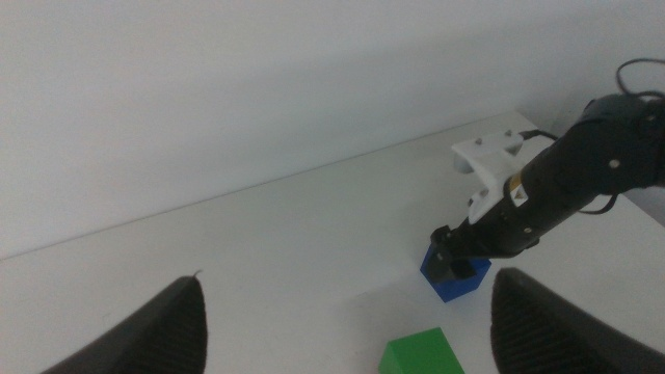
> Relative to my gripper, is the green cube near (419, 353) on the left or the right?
Should be right.
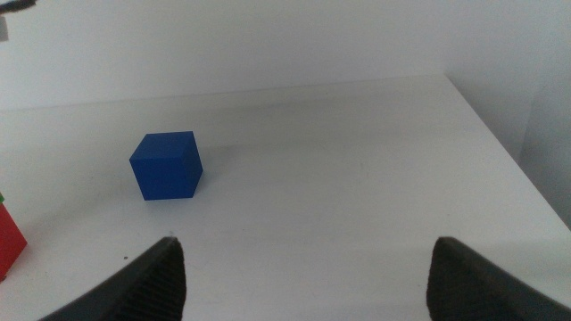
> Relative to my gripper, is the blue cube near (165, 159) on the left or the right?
Should be left.
